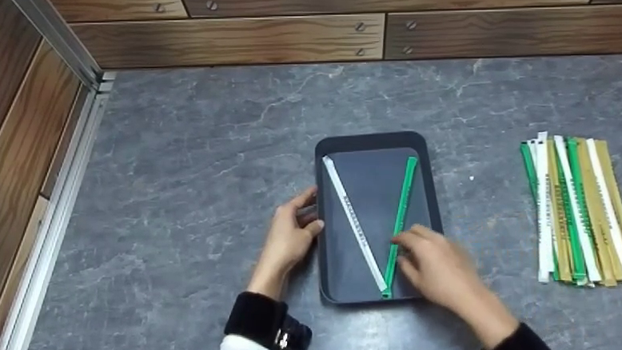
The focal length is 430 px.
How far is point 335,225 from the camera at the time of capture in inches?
27.14

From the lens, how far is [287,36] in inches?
32.73

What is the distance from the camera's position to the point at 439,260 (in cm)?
53.4

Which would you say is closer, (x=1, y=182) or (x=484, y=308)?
(x=484, y=308)

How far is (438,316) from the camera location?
24.40 inches

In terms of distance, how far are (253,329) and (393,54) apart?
1.868ft

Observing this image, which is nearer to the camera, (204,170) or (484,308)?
(484,308)

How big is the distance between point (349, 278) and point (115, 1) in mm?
615

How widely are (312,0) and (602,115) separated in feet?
1.810

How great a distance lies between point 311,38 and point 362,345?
1.807ft

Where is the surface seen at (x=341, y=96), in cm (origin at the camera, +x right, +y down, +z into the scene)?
(5.8, -14.8, 80.8)

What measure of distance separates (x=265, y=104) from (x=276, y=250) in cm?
33.2

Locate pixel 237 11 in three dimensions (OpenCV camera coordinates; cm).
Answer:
(-13.0, -29.4, 77.1)

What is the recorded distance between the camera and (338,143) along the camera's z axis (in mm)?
716

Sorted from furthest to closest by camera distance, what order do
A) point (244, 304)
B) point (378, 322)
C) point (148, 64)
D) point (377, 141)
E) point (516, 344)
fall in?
point (148, 64) → point (377, 141) → point (378, 322) → point (244, 304) → point (516, 344)

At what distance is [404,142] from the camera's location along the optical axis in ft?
2.327

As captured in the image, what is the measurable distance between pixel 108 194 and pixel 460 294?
58.7cm

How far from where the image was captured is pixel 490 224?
670 mm

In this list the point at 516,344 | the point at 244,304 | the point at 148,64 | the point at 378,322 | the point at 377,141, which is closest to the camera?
the point at 516,344

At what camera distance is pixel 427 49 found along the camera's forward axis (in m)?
0.820

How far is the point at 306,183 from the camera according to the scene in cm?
73.6

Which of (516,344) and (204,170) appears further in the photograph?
(204,170)

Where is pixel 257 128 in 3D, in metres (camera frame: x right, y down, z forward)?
(-0.096, -0.085, 0.792)
